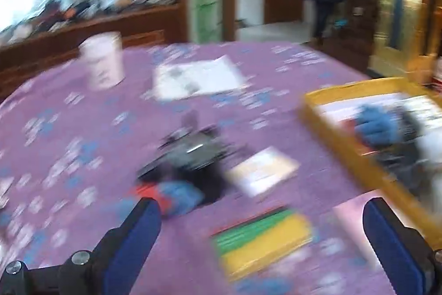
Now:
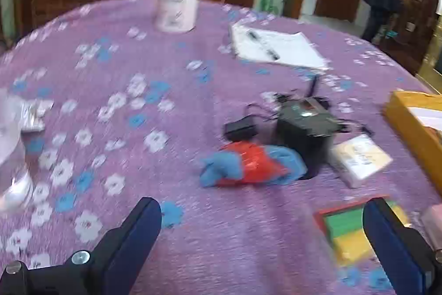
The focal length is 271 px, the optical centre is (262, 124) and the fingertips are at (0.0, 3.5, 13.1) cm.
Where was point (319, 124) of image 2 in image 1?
[202, 156]
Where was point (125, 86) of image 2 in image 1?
[65, 152]
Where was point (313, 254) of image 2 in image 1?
[207, 271]
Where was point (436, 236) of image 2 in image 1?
[344, 235]
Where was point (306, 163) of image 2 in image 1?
[203, 191]
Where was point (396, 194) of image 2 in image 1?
[301, 201]
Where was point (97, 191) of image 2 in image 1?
[49, 246]
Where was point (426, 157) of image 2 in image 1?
[340, 153]
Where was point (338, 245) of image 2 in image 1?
[228, 261]
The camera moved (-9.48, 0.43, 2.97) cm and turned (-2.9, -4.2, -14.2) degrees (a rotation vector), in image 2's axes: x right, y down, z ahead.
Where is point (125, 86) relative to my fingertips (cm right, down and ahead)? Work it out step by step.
Match in image 1: (65, 152)
Lens distortion: too large to triangulate
Depth ≈ 31.2 cm
Right of the camera ≈ -17.5 cm
Down from the camera ≈ -4.7 cm
From the fingertips = (right, down, depth) - fingertips = (-17.5, -4.7, 31.2) - (0.0, 3.5, 13.1) = (-17.5, -8.2, 18.1) cm
Between the fingers? no
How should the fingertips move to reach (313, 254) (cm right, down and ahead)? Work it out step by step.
Match in image 1: (207, 271)
Lens distortion: too large to triangulate
Depth ≈ 18.1 cm
Right of the camera ≈ 3.8 cm
Down from the camera ≈ 9.6 cm
From the fingertips = (right, down, depth) - fingertips = (3.8, 9.6, 18.1) - (0.0, 3.5, 13.1) = (3.8, 6.1, 5.0) cm
Between the fingers? no
